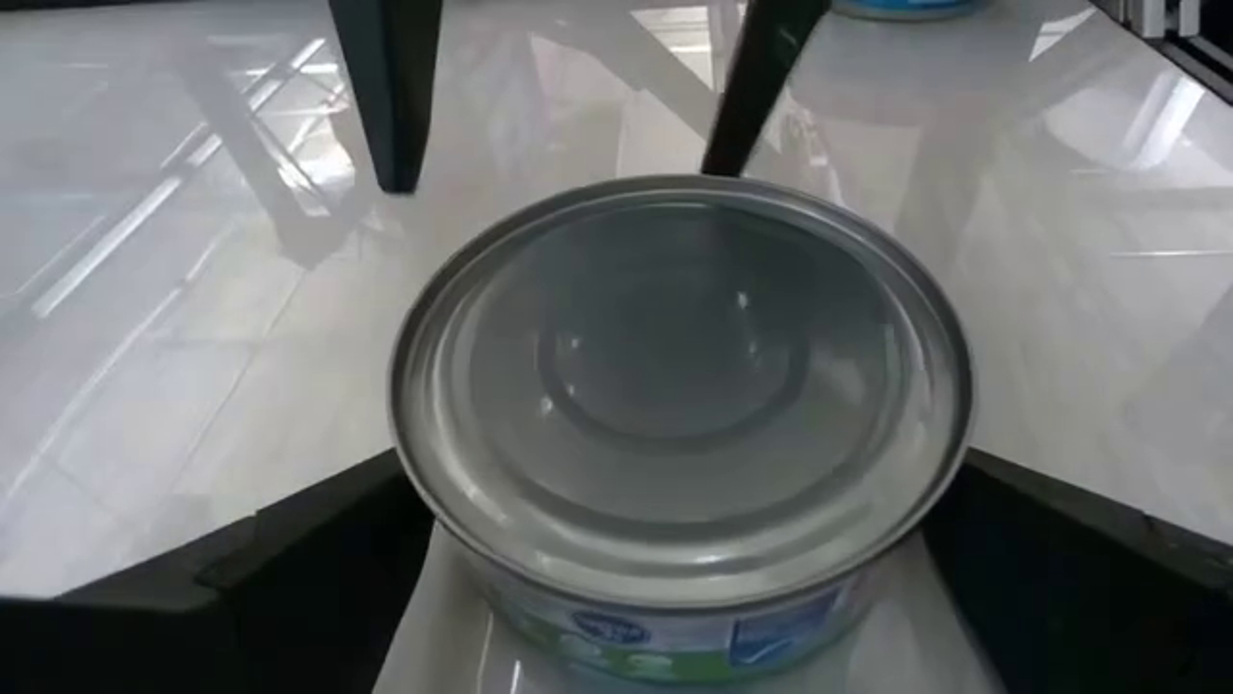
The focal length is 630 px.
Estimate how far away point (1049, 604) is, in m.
0.076
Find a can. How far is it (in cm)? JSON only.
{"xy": [682, 363], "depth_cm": 9.5}
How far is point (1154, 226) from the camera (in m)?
0.157
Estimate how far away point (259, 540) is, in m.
0.067
